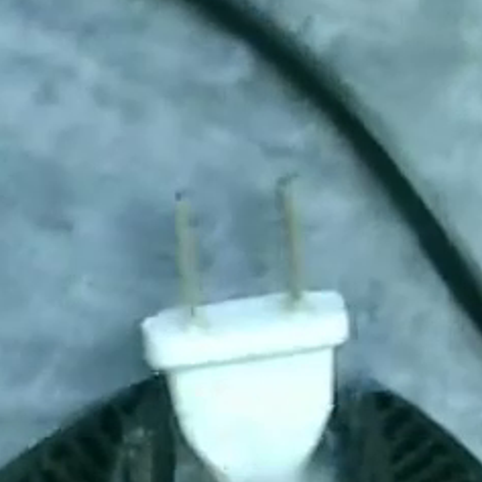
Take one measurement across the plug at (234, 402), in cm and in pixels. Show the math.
Actual size ≈ 1.8 cm
Edge pixels: (179, 426), (333, 362)
Apparent size = √((333 − 179)² + (426 − 362)²) = 167 px
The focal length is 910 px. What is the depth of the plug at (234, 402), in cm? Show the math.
Distance from the camera = focal length × actual size / apparent size = 910 × 1.8 / 167 = 9.8 cm
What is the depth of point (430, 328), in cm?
10.8
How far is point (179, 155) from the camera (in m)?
0.103
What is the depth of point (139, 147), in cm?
10.3
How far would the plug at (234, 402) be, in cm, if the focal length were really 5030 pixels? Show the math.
Distance from the camera = focal length × actual size / apparent size = 5030 × 1.8 / 167 = 54.2 cm
